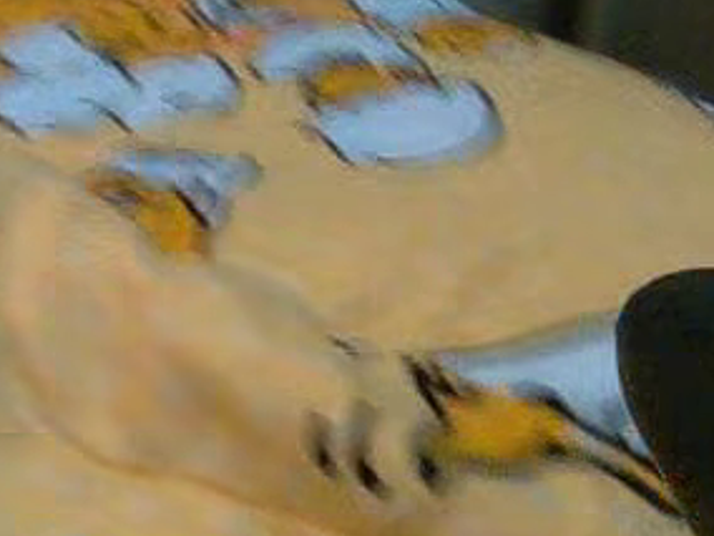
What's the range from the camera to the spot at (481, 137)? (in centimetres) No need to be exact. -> 62
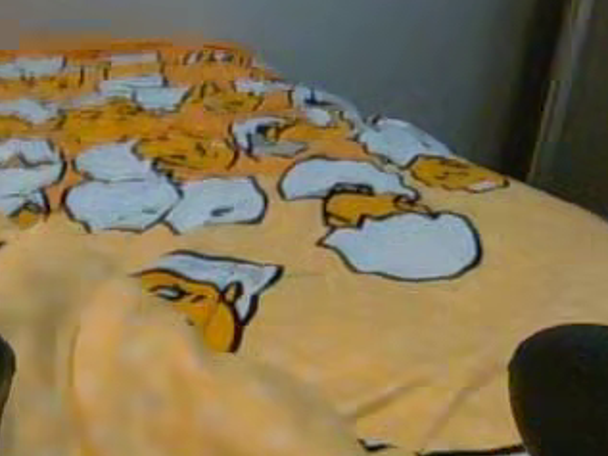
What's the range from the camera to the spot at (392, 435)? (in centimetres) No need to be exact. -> 38
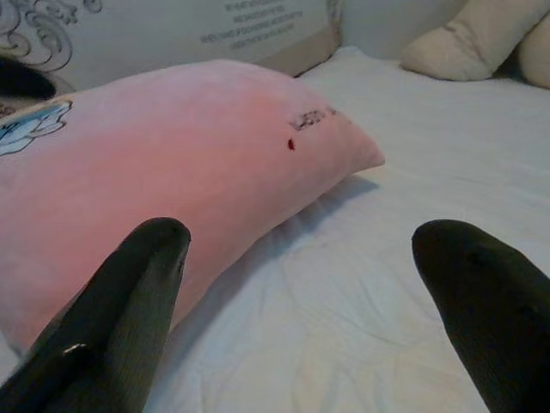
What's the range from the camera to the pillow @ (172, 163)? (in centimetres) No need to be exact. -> 25
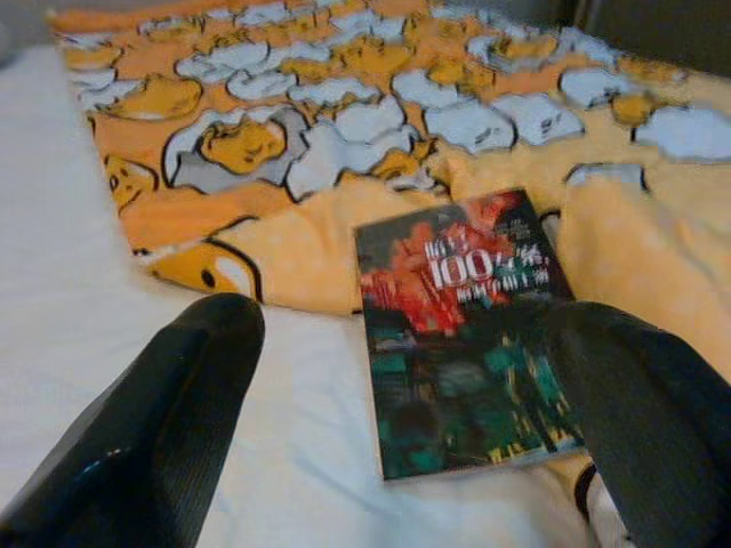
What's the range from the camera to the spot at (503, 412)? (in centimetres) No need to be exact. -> 26
